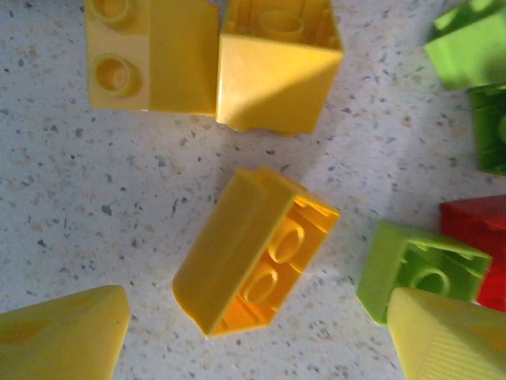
Measuring how far the yellow lego at (266, 229) is from the red lego at (473, 221), with the tape's end hooked on the yellow lego at (266, 229), which way does the tape run across the photo: right or left? Return JSON. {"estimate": "right"}
Looking from the camera, where would a wedge on the yellow lego at (266, 229) stop it from drifting sideways into the red lego at (473, 221), right or left? Return JSON. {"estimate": "right"}
